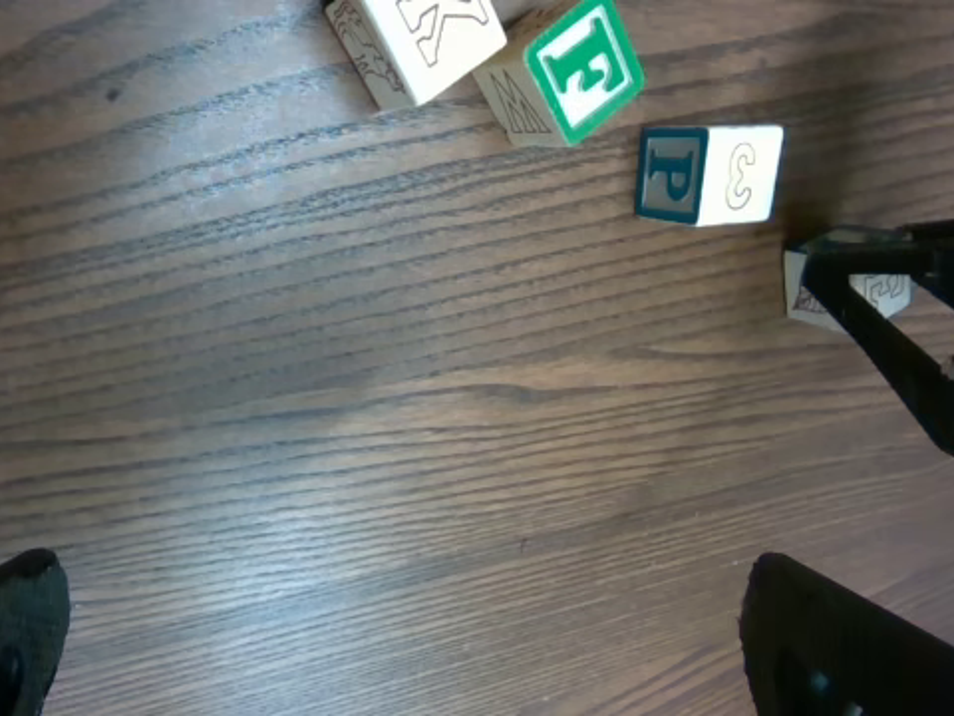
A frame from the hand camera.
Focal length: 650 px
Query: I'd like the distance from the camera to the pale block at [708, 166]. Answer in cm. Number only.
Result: 19.4
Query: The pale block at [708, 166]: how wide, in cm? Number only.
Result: 2.8
